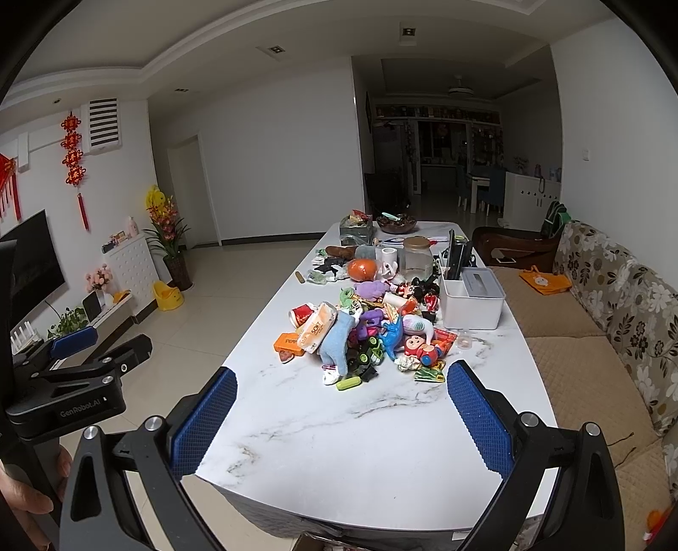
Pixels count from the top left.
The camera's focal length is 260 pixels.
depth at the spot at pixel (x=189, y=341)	1.85 meters
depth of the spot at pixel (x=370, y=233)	1.26 meters
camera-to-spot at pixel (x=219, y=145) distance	3.27 meters
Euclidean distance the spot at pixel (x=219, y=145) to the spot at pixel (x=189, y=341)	2.92 meters
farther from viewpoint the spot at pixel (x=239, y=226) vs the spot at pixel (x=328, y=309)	the spot at pixel (x=239, y=226)
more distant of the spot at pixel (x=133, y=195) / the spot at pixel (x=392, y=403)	the spot at pixel (x=133, y=195)
